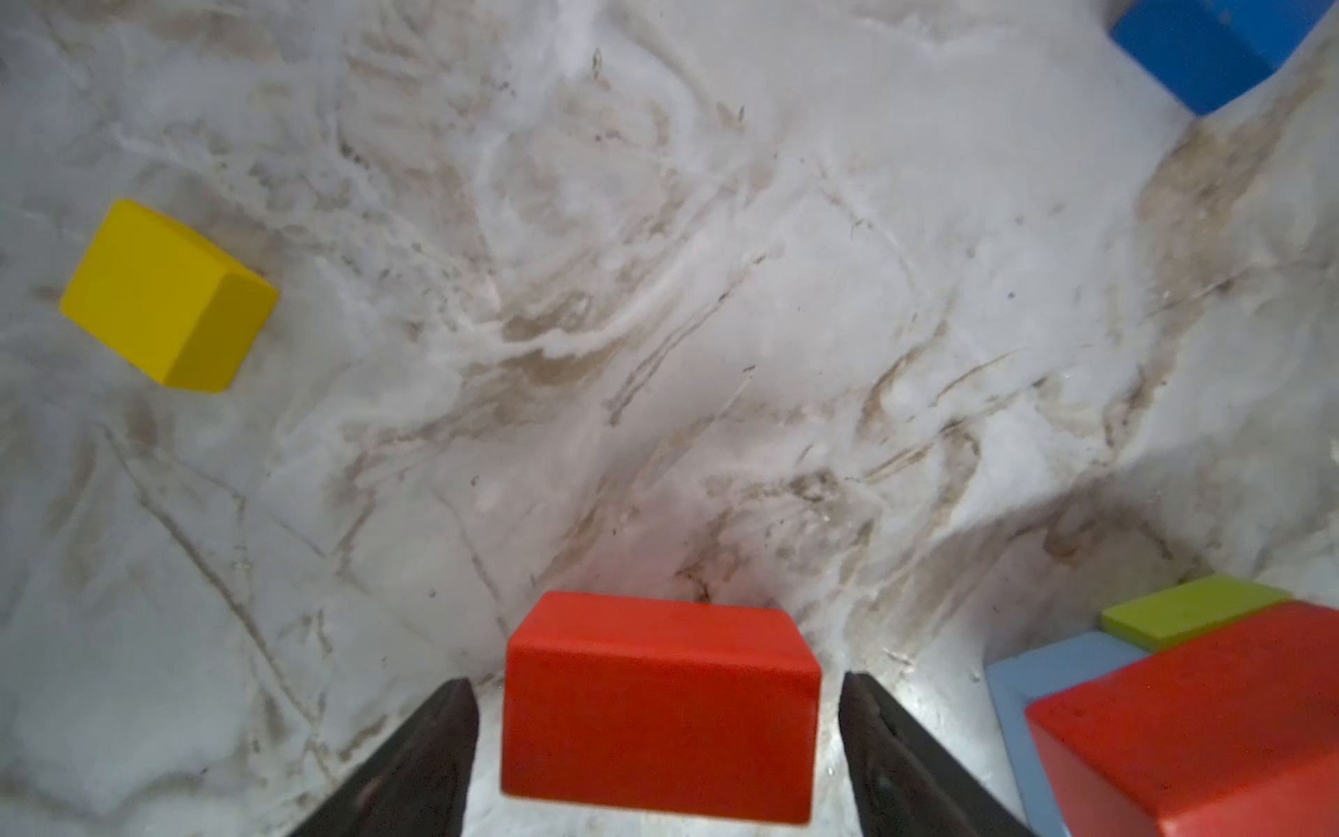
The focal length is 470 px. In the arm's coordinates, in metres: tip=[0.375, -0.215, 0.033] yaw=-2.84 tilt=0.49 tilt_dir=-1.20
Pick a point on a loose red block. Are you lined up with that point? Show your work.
Loose red block: pixel (663, 724)
Going straight down, the gripper lands at: (658, 713)
Gap right in the image ≈ 0.001 m
Gap up in the image ≈ -0.003 m
Image right, in the arm's axes = (cos(yaw), sin(yaw)) = (cos(-2.84), sin(-2.84)) = (-0.955, -0.297)
Image up, in the arm's axes = (-sin(yaw), cos(yaw)) = (0.297, -0.955)
Move = gap right · image right + gap up · image up = 0.001 · (-0.955, -0.297) + (-0.003) · (0.297, -0.955) = (-0.002, 0.003) m
Goal = tip + move = (0.375, -0.215) + (-0.002, 0.003) = (0.373, -0.212) m
Length of the move = √((-0.002)² + 0.003²) = 0.004 m
Lined up (within 0.02 m)? 0.004 < 0.02, so yes
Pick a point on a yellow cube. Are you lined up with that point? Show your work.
Yellow cube: pixel (166, 297)
Going straight down, the gripper lands at: (658, 713)
Gap right in the image ≈ -0.112 m
Gap up in the image ≈ 0.082 m
Image right, in the arm's axes = (cos(yaw), sin(yaw)) = (cos(-2.84), sin(-2.84)) = (-0.955, -0.297)
Image up, in the arm's axes = (-sin(yaw), cos(yaw)) = (0.297, -0.955)
Move = gap right · image right + gap up · image up = -0.112 · (-0.955, -0.297) + 0.082 · (0.297, -0.955) = (0.131, -0.045) m
Goal = tip + move = (0.375, -0.215) + (0.131, -0.045) = (0.506, -0.260) m
Length of the move = √(0.131² + (-0.045)²) = 0.139 m
Lined up (within 0.02 m)? 0.139 ≥ 0.02, so no
